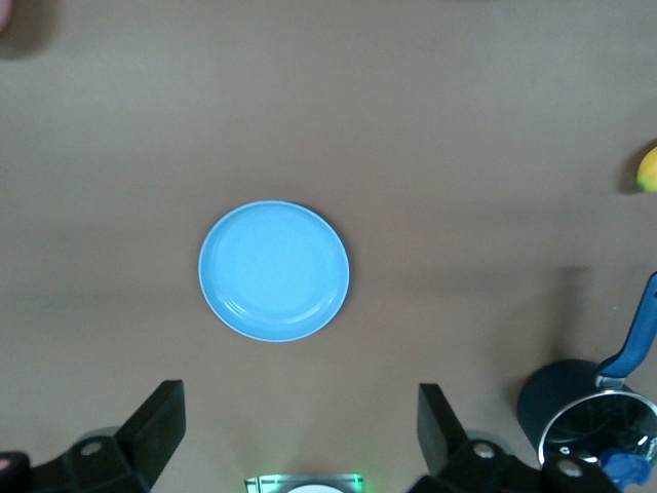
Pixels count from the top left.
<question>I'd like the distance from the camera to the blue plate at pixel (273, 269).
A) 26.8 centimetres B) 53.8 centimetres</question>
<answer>B</answer>
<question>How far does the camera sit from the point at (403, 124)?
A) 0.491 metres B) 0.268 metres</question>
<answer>A</answer>
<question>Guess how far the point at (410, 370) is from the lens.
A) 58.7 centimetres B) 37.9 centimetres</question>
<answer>A</answer>
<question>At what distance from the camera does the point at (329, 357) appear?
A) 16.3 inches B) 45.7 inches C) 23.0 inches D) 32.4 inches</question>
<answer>C</answer>
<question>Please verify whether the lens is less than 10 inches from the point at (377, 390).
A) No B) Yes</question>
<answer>A</answer>
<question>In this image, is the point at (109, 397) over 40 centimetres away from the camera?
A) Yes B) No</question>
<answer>A</answer>
